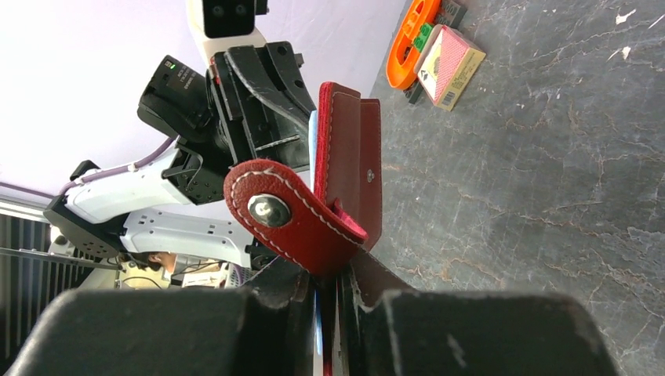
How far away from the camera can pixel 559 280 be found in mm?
193

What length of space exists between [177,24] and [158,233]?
427 mm

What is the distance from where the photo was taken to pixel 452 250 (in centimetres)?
29.6

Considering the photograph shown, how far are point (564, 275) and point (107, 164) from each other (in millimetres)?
870

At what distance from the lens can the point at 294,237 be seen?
87 millimetres

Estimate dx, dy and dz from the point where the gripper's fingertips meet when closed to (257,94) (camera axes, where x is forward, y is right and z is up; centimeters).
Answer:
(9.1, -5.0, 8.4)

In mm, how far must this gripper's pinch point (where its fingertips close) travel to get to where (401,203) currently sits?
280

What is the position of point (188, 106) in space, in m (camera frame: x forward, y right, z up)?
(0.311, -0.131, 0.076)

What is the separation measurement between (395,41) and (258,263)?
0.403 metres

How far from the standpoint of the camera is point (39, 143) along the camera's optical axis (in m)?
0.737

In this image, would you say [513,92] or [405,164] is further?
[405,164]

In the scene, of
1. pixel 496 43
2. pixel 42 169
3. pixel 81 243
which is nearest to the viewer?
pixel 496 43

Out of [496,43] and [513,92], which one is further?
[496,43]

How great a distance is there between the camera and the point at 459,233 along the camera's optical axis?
29.3 centimetres

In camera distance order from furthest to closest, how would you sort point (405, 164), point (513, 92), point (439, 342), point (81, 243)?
point (81, 243) → point (405, 164) → point (513, 92) → point (439, 342)

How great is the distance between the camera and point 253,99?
260 millimetres

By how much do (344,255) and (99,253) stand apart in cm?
54.6

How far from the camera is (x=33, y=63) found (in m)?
0.670

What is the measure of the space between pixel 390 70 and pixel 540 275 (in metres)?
0.384

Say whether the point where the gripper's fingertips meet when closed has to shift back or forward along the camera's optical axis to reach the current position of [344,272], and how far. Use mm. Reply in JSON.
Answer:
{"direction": "back", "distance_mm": 59}

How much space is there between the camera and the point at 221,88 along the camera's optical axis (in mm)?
255

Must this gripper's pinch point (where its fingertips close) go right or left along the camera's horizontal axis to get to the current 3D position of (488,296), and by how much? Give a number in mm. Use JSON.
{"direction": "right", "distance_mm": 18}

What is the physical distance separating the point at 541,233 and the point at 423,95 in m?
0.270

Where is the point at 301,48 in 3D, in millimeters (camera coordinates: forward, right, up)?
(716, -62, 299)

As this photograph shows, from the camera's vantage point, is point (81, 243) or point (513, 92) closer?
point (513, 92)

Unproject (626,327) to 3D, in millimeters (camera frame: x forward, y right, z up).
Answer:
(156, 137, -64)

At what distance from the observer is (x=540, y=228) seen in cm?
21.5
